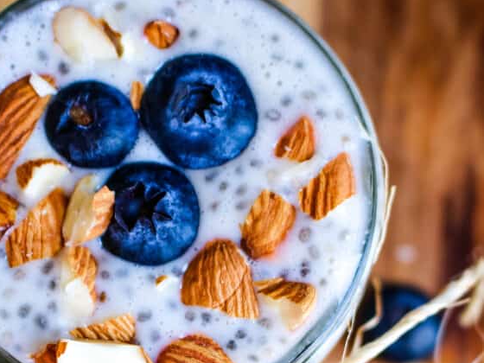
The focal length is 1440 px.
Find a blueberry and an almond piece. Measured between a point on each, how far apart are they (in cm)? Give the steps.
Blueberry: pixel (199, 111), depth ≈ 21.3 cm
Almond piece: pixel (7, 129), depth ≈ 22.0 cm
Gap across the image ≈ 2.9 cm
Depth gap = 22.0 - 21.3 = 0.7 cm
Distance = √(gap across the image² + depth gap²) = √(2.9² + 0.7²) = 3.0 cm
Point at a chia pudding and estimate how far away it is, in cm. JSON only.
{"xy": [161, 184], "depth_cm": 21.4}
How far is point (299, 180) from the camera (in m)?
0.221
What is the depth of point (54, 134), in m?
0.219
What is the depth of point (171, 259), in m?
0.218
